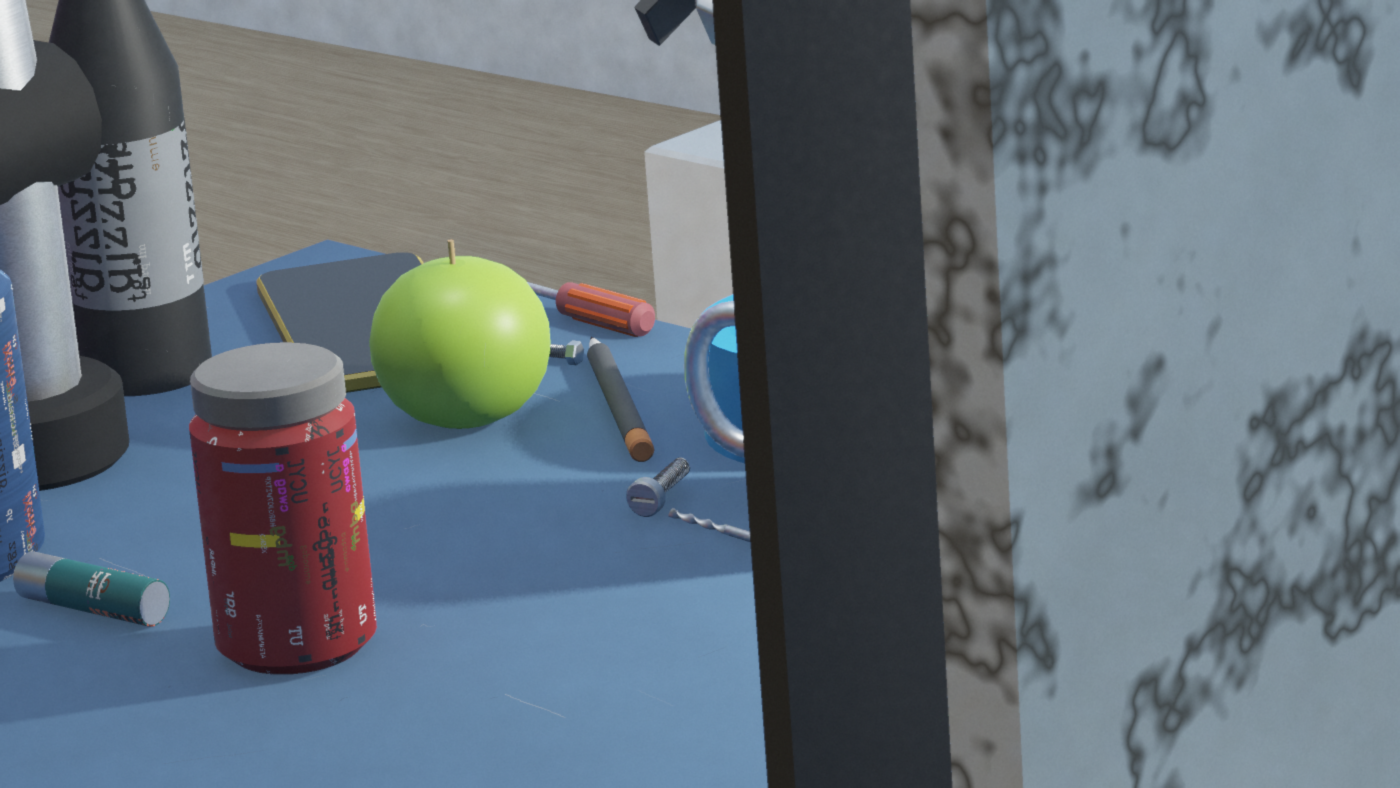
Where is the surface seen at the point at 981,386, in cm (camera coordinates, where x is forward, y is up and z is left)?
(87.7, 0.2, -5.8)

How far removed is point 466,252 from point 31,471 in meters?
2.779

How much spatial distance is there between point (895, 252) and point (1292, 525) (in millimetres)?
112

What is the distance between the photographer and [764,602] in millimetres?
970

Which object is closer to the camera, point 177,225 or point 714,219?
point 177,225

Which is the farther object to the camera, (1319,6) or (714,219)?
(714,219)

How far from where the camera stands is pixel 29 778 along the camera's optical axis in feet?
4.864

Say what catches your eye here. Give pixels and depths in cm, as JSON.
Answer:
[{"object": "jar", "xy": [281, 508], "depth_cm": 152.3}, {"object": "pen", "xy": [620, 401], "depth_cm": 176.9}]

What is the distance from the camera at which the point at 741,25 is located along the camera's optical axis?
92.0cm

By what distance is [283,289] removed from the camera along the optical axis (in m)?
1.945

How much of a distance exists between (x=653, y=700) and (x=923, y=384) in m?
0.521

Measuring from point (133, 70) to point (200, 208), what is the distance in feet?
9.381

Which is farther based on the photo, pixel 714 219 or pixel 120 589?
pixel 714 219

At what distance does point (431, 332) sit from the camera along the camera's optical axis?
174.2 cm

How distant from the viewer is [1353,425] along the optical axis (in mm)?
973

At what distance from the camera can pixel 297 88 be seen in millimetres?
5071

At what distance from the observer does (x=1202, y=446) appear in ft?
3.049

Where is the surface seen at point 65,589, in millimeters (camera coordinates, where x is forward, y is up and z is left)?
(1614, -75, 243)
